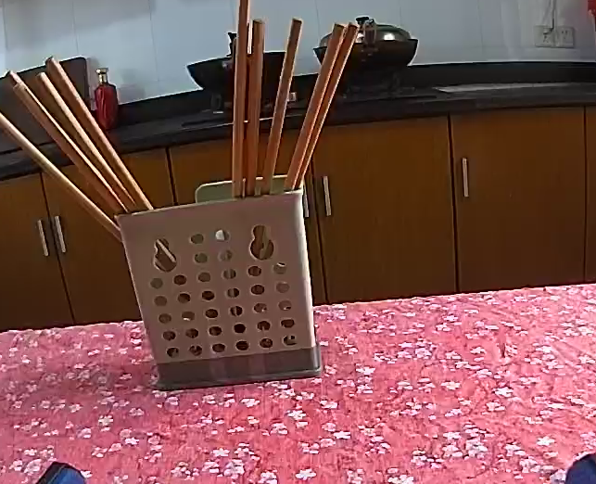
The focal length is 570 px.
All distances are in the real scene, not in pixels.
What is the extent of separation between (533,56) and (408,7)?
1.661ft

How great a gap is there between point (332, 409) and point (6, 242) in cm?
147.8

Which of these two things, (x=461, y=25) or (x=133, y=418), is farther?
(x=461, y=25)

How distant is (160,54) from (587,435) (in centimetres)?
196.5

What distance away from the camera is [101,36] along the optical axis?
1946 mm

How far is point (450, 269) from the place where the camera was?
1.596 m

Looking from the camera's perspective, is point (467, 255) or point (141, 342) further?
point (467, 255)

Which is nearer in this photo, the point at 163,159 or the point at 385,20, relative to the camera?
the point at 163,159

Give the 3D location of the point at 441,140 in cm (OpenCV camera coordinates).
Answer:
(38.2, -27.8, 149.5)

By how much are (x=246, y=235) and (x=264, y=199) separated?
0.094ft

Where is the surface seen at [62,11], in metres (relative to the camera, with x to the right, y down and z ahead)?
(-0.890, -0.886, 1.919)

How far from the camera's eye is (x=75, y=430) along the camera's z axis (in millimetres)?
382

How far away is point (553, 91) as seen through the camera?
1.538 meters

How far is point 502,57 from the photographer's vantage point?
1.965 metres

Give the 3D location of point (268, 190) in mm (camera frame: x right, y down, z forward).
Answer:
(-20, -35, 385)

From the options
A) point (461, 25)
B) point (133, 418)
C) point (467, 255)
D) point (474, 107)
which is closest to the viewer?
point (133, 418)

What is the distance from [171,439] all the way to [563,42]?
2129 mm

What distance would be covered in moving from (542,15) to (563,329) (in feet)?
6.177

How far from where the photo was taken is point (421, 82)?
1.989 m

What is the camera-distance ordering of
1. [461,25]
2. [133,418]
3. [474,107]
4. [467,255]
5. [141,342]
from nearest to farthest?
[133,418] < [141,342] < [474,107] < [467,255] < [461,25]

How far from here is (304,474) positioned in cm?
31.3

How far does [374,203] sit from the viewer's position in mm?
1540

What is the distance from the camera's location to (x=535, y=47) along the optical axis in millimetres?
1951
